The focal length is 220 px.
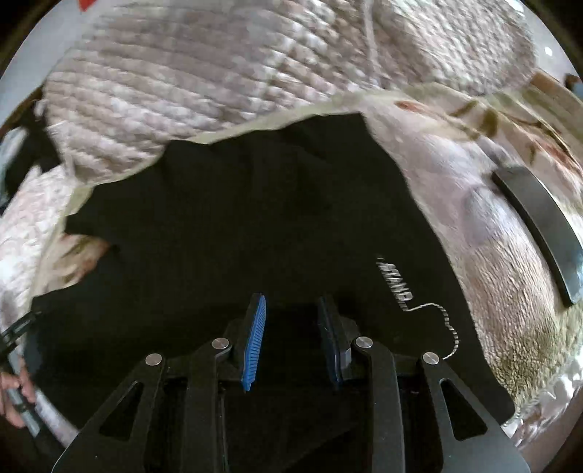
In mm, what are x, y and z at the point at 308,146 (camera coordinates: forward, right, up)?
(231, 20, 109)

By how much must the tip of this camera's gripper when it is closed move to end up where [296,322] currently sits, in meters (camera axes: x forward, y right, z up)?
(-0.005, 0.002, -0.009)

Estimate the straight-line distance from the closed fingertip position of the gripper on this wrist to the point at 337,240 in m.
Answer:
0.05

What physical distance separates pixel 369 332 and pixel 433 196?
0.14 m

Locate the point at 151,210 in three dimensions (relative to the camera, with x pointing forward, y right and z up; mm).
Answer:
(234, -169, 41)

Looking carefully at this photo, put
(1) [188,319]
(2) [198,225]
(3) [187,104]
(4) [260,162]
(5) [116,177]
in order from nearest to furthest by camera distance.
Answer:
1. (1) [188,319]
2. (2) [198,225]
3. (4) [260,162]
4. (3) [187,104]
5. (5) [116,177]

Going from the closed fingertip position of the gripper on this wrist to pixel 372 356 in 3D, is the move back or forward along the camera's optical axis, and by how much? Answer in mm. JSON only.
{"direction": "back", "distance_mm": 60}

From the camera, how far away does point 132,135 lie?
36.6cm

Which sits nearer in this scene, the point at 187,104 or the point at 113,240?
the point at 113,240

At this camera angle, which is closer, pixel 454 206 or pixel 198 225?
pixel 454 206

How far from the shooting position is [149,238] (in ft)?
0.67

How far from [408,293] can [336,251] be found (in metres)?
0.05

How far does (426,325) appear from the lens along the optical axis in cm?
10.0

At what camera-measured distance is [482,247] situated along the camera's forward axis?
4.79 inches

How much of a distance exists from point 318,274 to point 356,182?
0.10 metres

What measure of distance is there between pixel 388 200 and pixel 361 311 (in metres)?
0.10

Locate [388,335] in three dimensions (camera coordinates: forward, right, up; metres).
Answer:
(0.101, 0.051, -0.047)

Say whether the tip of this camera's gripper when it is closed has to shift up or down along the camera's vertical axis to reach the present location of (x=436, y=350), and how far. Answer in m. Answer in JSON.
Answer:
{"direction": "down", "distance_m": 0.019}

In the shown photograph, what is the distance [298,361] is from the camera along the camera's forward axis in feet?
0.36

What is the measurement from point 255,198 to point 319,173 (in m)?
0.06

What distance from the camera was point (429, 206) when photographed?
0.544 ft

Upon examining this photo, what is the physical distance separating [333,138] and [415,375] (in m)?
0.24

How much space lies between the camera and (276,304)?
0.433 feet

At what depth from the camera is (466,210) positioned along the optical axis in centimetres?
14.3

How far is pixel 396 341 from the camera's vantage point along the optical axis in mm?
98

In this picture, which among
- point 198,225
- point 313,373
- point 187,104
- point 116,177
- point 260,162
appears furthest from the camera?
point 116,177

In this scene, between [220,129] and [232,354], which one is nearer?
[232,354]
